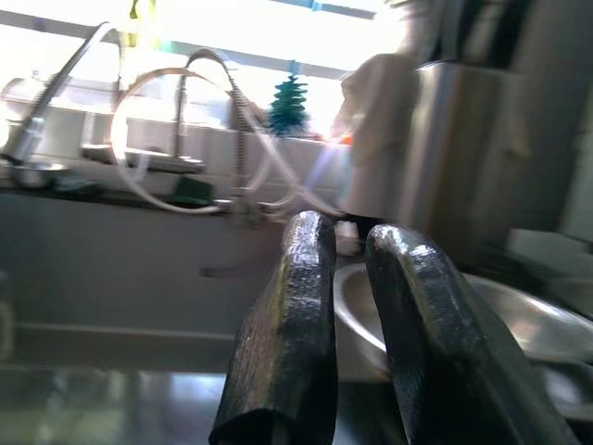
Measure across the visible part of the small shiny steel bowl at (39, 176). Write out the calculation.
Physical span ≈ 4.1 cm
Edge pixels: (39, 162), (39, 188)
Span in the image = 188 - 162 = 26 px
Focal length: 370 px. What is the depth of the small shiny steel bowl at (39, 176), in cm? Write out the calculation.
Depth = focal length * physical span / span in the image = 370 * 4.1 / 26 = 58.3 cm
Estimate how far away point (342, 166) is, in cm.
64.6
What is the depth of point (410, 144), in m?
0.46
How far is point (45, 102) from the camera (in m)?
0.40
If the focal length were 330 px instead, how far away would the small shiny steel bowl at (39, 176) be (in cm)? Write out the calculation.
Depth = focal length * physical span / span in the image = 330 * 4.1 / 26 = 52.0 cm
